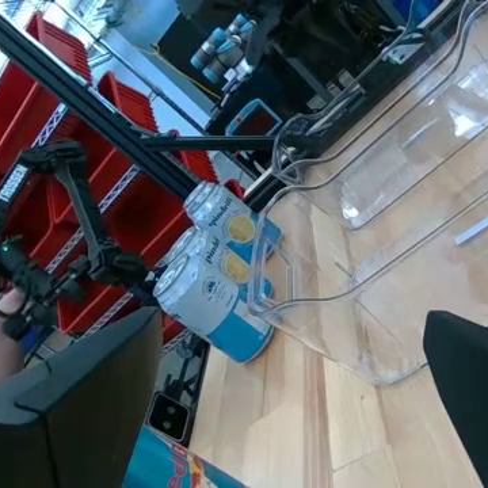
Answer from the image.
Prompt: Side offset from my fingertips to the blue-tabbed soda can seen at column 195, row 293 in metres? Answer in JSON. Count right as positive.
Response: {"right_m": -0.067}

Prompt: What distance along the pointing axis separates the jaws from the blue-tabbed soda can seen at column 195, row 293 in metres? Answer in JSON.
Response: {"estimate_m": 0.286}

